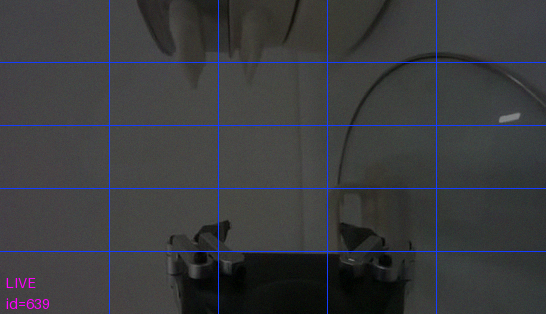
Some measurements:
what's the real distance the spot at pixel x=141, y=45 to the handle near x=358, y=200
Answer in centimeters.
52.1 cm
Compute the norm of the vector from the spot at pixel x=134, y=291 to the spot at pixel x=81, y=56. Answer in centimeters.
48.3 cm
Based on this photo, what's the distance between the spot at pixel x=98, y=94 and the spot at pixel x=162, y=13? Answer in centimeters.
42.7 cm
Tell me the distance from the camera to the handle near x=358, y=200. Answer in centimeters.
35.2 cm
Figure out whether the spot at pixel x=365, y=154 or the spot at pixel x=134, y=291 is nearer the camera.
the spot at pixel x=365, y=154
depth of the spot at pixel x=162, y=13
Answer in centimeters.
22.6 cm
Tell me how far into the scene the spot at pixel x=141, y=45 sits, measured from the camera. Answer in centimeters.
57.0 cm
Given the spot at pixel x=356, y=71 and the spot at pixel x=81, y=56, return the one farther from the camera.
the spot at pixel x=81, y=56
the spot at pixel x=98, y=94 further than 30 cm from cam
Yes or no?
yes
